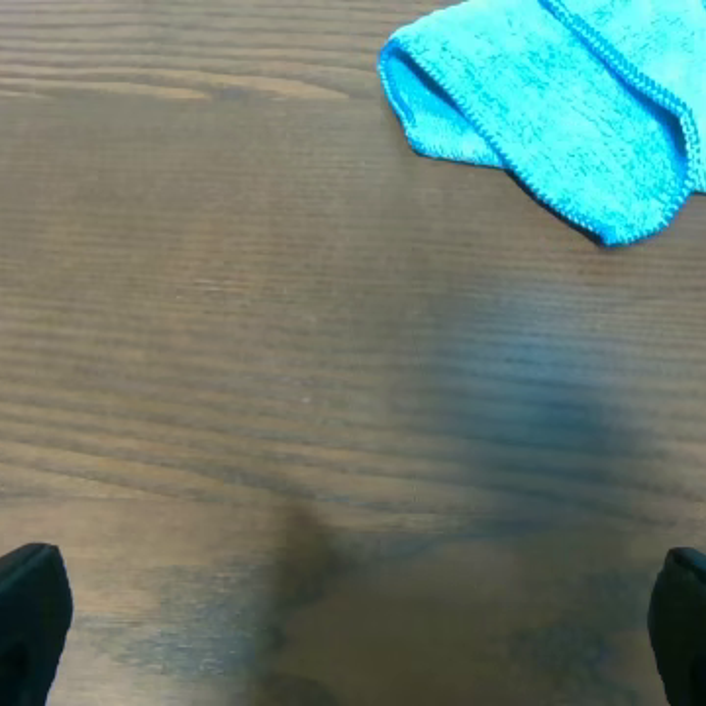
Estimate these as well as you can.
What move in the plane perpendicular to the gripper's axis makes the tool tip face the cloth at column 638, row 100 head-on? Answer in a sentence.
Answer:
The offset is 10.7 cm to the right and 5.3 cm up.
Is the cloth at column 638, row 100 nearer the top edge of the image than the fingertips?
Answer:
Yes.
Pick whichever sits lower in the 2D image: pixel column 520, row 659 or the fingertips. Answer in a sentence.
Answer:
Pixel column 520, row 659 is lower in the 2D image.
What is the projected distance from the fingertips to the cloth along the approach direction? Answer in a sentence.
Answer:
It's 18.7 cm.
